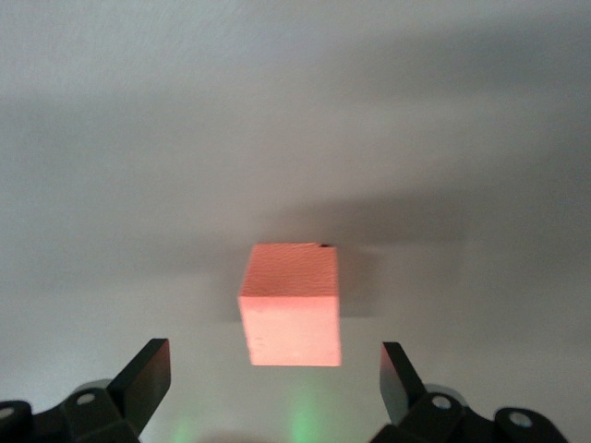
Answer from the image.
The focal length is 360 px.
The distance from the camera to the point at (550,349) comes out to 30 cm.
Checking the orange block seen at (291,305) against the point at (325,245), the farther from the camera turns out to be the point at (325,245).
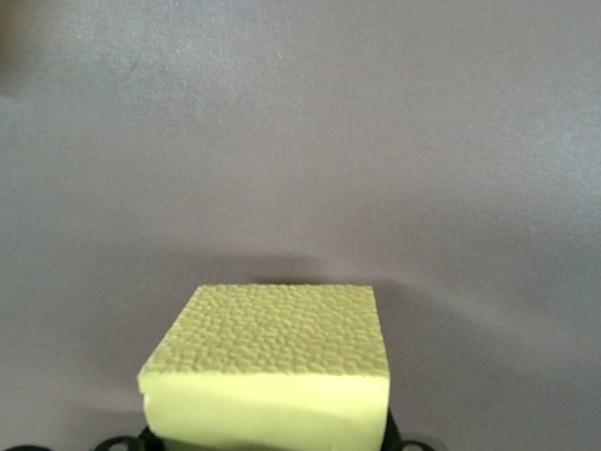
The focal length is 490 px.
The distance from the camera to the yellow block seen at (266,415) comes out to 12 cm.
Checking the point at (520,113) against the point at (40,316), the farther from the camera turns out to be the point at (40,316).
